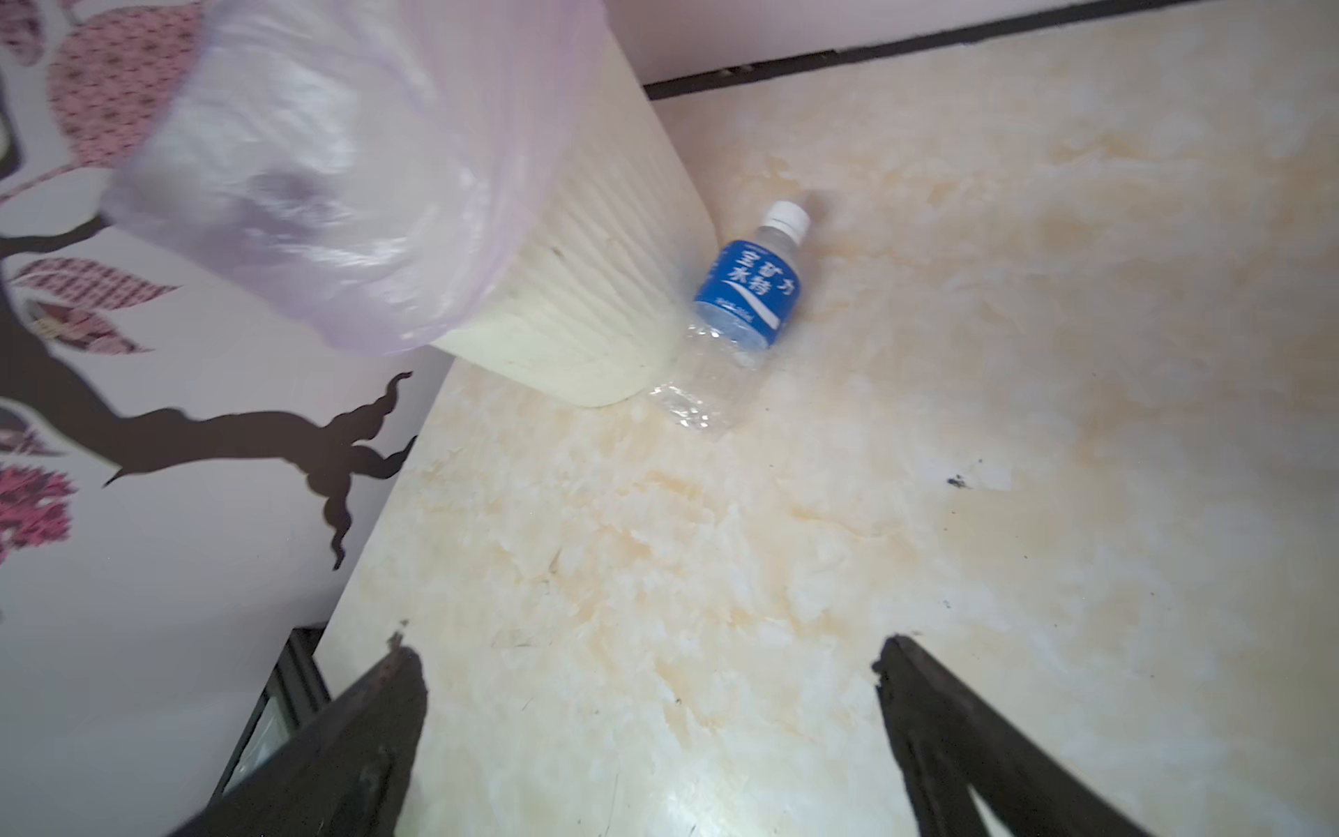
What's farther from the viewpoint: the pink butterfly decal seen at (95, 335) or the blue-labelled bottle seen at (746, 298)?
the pink butterfly decal

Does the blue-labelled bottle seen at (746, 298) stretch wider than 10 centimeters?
no

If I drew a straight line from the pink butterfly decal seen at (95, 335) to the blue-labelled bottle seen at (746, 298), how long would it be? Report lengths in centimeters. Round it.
57 centimeters

